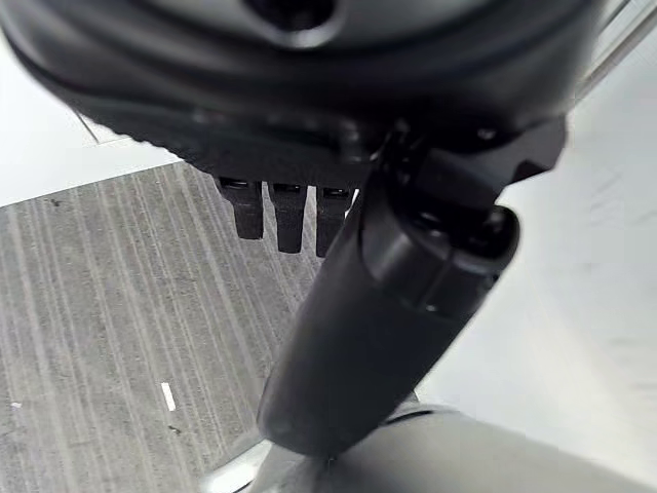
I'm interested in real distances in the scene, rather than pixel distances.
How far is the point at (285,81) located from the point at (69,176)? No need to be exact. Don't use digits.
thirty-five inches
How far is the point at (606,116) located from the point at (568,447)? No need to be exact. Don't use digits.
twelve inches
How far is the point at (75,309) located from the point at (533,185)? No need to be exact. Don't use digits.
thirty-one inches
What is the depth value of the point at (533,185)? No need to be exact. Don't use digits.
nine inches
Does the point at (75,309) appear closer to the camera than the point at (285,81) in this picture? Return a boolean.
false
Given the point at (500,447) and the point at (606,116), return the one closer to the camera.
the point at (500,447)
